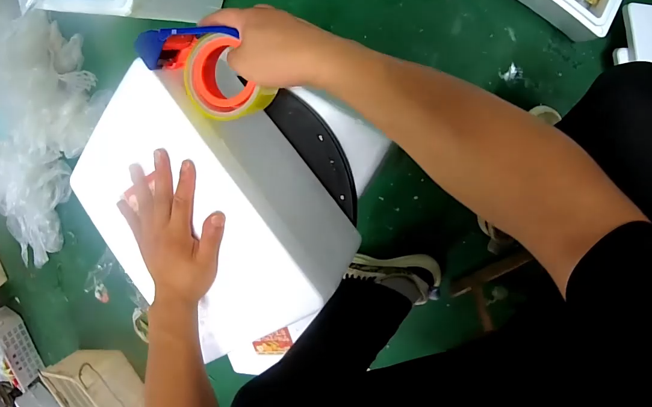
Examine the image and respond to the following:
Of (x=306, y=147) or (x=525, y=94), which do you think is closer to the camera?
(x=306, y=147)

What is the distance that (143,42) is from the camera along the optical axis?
1.101 feet

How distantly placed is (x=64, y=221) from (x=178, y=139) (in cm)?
122.4

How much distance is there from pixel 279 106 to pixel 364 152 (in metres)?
0.137

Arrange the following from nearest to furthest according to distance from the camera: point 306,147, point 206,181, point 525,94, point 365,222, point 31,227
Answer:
point 206,181
point 306,147
point 525,94
point 365,222
point 31,227

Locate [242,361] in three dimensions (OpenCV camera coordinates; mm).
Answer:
(-242, 466, 997)

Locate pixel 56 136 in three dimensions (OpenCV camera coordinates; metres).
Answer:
(-0.866, -0.224, 0.950)

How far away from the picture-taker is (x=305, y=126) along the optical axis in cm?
49.3

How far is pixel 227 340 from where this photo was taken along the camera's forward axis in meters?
0.438

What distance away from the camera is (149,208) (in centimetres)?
39.6

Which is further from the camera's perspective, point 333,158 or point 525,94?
point 525,94

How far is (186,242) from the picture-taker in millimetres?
377

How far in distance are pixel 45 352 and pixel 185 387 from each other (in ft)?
8.404

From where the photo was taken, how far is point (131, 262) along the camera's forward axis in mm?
457

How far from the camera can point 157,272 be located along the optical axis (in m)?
0.386

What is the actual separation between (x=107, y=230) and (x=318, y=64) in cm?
38.0

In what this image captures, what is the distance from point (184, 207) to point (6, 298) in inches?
99.19

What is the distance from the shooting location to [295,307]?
38.3 centimetres

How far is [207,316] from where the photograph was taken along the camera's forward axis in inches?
17.10

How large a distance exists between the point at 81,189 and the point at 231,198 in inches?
10.56

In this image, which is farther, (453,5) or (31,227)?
(31,227)

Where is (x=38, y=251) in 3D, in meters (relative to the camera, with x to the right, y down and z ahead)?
(-1.154, 0.189, 1.153)

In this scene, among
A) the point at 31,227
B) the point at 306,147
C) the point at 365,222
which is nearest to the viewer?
the point at 306,147
